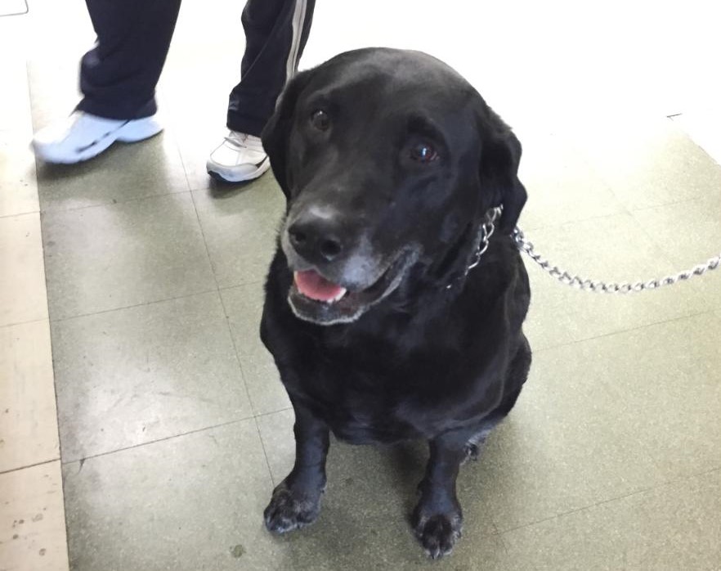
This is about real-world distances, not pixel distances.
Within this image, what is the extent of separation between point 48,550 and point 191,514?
0.29 meters

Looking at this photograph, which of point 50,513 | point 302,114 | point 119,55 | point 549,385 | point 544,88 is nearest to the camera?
point 302,114

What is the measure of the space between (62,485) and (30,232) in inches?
33.4

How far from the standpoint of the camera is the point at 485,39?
120 inches

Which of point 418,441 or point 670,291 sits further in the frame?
point 670,291

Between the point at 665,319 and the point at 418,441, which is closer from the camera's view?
the point at 418,441

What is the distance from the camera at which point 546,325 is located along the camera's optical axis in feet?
6.47

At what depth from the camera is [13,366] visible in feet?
5.81

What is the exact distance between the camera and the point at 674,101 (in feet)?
9.14

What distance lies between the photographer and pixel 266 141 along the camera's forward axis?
1222 millimetres

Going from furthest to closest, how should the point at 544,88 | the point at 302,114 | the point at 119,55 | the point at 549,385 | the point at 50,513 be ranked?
the point at 544,88
the point at 119,55
the point at 549,385
the point at 50,513
the point at 302,114

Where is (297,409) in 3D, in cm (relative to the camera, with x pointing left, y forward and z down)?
(12, 141, 24)

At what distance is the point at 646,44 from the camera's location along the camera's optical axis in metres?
3.12

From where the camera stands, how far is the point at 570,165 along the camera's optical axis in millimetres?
2467

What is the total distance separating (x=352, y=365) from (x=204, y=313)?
31.6 inches

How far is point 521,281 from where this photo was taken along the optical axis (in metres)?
1.44

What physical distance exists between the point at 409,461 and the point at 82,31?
2.17m

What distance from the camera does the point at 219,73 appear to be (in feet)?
8.91

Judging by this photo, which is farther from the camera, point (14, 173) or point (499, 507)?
point (14, 173)

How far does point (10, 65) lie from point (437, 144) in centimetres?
222

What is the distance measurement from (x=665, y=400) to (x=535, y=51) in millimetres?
1747

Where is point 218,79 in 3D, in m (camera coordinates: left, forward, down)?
(0.53, 2.69, -0.77)

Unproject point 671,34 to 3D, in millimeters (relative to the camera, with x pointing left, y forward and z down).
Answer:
(-1389, 3201, -1119)
